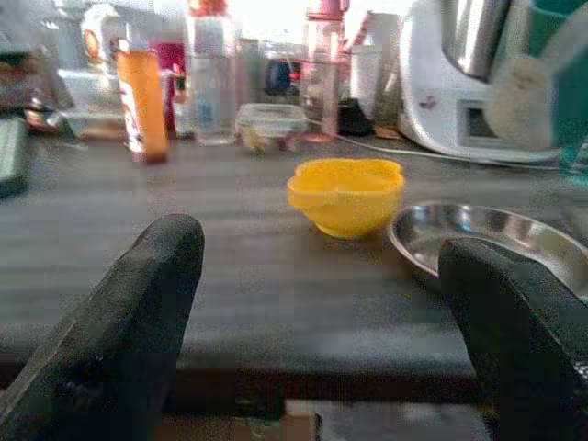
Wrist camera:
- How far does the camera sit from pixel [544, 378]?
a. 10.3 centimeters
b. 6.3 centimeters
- b.
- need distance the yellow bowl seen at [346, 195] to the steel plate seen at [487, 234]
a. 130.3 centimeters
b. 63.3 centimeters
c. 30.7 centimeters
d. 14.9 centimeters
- d.
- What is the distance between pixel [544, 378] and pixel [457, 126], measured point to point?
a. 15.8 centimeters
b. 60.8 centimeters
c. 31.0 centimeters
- b.
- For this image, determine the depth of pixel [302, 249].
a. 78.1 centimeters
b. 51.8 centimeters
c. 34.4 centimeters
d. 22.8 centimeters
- c.
